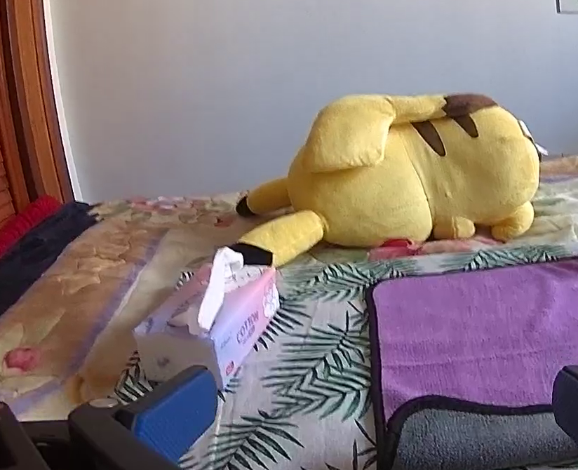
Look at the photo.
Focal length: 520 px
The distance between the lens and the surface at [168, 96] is 175 centimetres.
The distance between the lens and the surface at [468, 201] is 72 centimetres.
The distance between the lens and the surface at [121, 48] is 172 centimetres.
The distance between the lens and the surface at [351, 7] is 157 centimetres.
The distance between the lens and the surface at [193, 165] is 183 centimetres.
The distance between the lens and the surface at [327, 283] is 61 centimetres.
